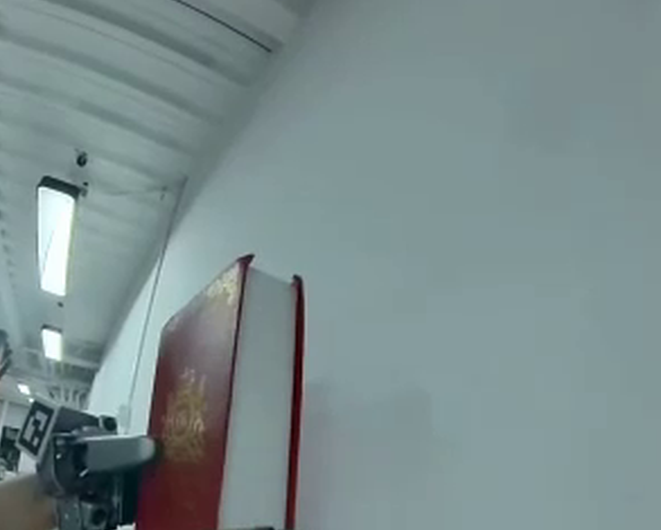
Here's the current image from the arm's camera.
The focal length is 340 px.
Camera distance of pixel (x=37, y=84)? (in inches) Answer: approx. 46.5 in
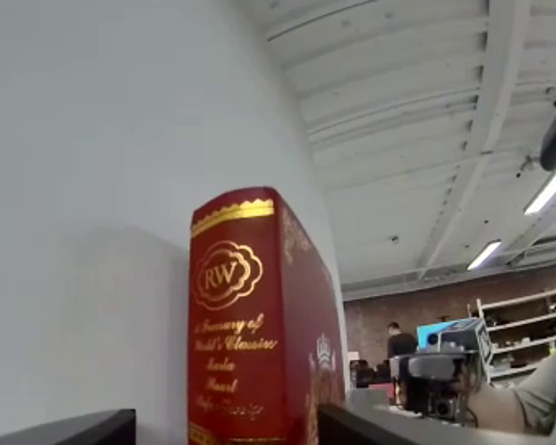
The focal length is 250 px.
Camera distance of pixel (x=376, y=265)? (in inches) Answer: approx. 172.8 in
